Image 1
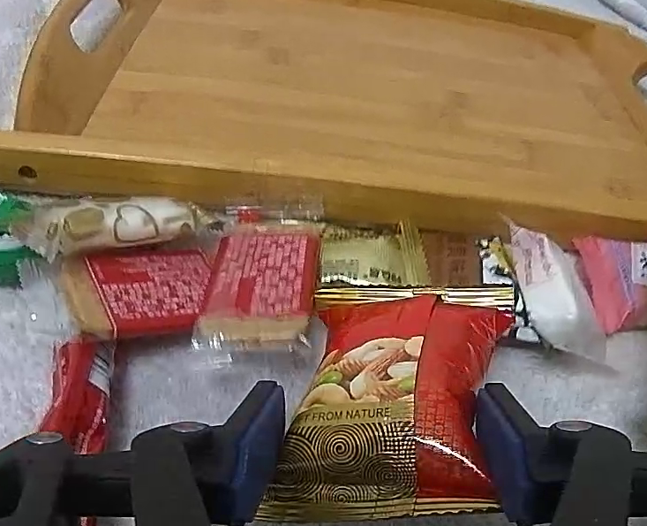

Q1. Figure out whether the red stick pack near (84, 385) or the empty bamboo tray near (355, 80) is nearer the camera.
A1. I'd say the red stick pack.

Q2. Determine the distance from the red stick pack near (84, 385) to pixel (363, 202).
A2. Best guess: 4.9 inches.

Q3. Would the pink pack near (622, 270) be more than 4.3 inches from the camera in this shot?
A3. yes

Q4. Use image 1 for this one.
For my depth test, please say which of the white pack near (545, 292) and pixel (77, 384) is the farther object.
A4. The farther one is the white pack near (545, 292).

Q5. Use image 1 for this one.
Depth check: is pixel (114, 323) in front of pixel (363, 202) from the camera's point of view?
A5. yes

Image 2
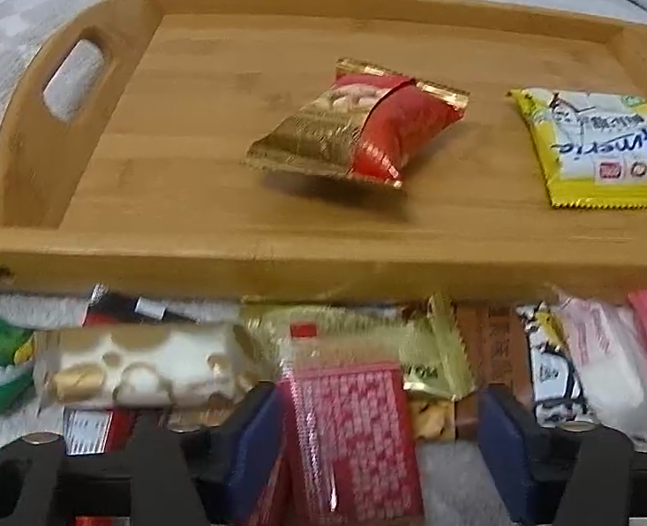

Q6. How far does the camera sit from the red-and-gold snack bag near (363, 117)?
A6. 9.5 inches or so.

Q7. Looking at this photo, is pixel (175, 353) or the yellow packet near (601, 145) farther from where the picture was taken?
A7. I think the yellow packet near (601, 145).

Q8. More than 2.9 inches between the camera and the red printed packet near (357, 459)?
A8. yes

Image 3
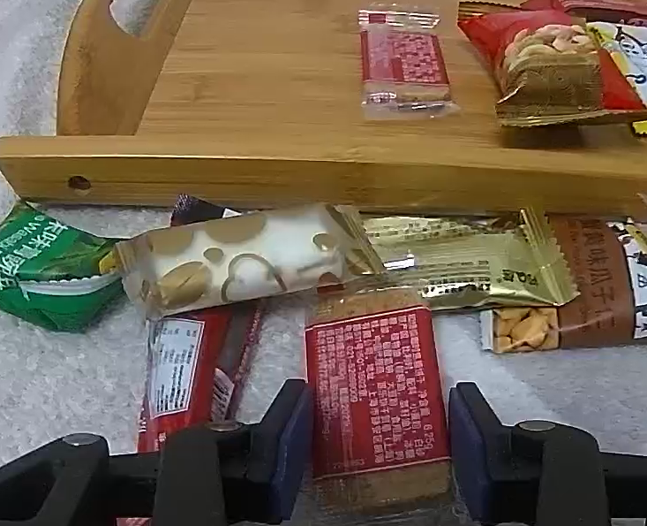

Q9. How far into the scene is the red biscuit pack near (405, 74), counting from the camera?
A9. Maybe 10.3 inches.

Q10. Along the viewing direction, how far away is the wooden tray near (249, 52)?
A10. Roughly 11.2 inches.

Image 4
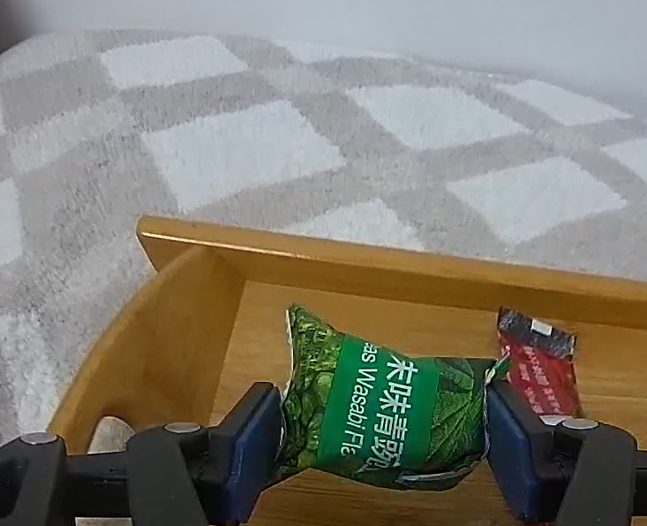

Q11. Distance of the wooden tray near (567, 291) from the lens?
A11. Estimated at 9.3 inches.

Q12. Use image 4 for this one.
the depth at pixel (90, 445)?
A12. It's roughly 6.7 inches from the lens.

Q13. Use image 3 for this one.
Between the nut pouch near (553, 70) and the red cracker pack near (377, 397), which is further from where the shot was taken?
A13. I'd go with the nut pouch.

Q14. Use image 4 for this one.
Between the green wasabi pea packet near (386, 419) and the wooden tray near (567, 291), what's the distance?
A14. About 5.0 inches apart.

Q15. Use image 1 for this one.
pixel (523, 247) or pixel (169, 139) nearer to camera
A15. The nearer one is pixel (523, 247).

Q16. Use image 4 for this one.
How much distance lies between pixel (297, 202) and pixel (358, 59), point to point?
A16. Approximately 7.6 inches.

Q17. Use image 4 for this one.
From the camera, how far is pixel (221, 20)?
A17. About 19.4 inches from the camera.

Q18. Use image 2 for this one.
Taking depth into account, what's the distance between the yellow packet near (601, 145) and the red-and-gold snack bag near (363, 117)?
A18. Around 4.6 inches, point to point.

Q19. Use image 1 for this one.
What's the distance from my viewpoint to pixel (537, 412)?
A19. It's roughly 8.7 inches from the lens.

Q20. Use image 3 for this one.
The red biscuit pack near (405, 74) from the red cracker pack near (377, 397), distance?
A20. 6.2 inches

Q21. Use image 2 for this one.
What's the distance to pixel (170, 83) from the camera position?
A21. Somewhere near 13.0 inches.

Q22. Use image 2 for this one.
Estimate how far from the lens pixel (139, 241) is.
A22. 8.4 inches from the camera.

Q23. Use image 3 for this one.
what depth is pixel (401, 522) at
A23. Somewhere near 6.2 inches.

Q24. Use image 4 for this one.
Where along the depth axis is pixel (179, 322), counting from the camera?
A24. It's roughly 8.5 inches from the lens.

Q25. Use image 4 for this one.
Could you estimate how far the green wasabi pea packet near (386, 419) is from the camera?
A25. Close to 5.5 inches.

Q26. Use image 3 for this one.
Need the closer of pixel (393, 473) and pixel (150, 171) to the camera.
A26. Pixel (393, 473) is nearer.

